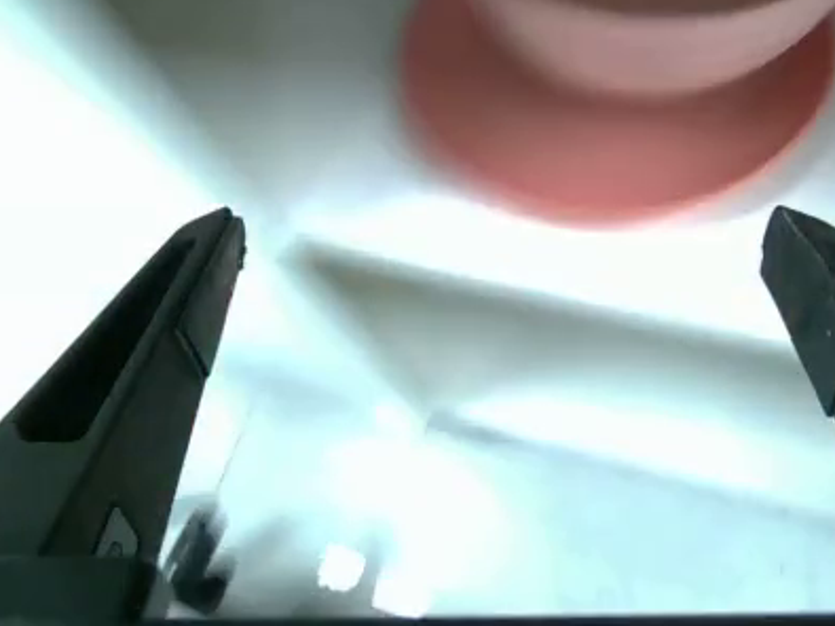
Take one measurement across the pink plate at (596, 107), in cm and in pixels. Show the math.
Physical size ~ 15.3 cm
Edge pixels: (402, 83), (802, 133)
Size in the image = sqrt((802 - 402)**2 + (133 - 83)**2) = 403 px
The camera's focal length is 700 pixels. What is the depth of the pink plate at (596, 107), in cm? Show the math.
Depth = focal length * physical size / size in the image = 700 * 15.3 / 403 = 26.6 cm
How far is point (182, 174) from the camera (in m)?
0.234
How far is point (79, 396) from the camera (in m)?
0.084
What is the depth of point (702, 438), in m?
0.486
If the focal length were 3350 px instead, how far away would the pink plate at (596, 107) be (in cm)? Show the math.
Depth = focal length * physical size / size in the image = 3350 * 15.3 / 403 = 127.2 cm
